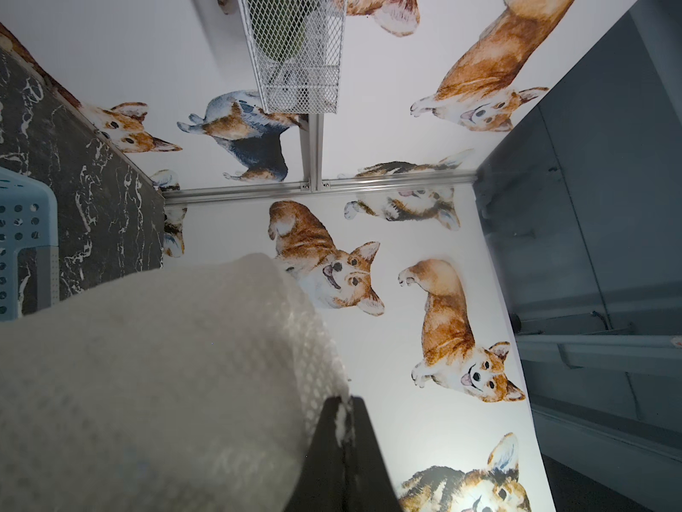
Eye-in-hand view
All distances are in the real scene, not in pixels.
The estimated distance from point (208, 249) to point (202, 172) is 20 cm.
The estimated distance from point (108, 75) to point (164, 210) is 41 cm.
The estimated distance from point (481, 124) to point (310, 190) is 48 cm.
